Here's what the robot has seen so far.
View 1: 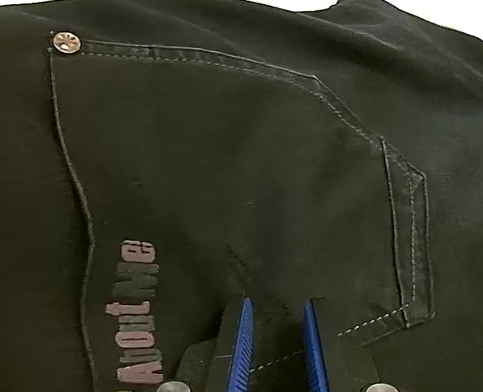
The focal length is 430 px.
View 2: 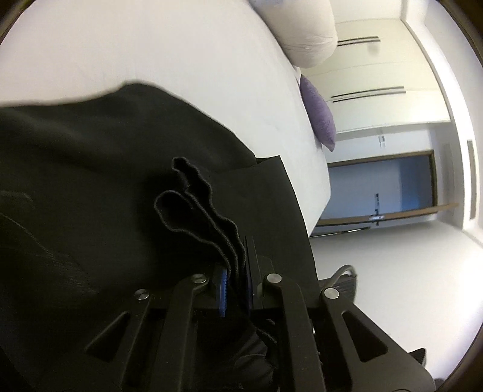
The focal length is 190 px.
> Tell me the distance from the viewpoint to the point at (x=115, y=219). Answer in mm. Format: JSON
{"estimate_mm": 101}
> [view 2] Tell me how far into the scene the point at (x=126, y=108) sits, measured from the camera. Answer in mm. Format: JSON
{"estimate_mm": 110}
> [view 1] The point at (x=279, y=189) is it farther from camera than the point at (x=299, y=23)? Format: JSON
{"estimate": false}
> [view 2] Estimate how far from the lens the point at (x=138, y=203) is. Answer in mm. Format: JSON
{"estimate_mm": 115}
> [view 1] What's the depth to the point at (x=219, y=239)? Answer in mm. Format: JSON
{"estimate_mm": 131}
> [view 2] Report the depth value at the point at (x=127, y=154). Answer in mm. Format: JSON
{"estimate_mm": 109}
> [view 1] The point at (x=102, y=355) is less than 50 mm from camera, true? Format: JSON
{"estimate": false}
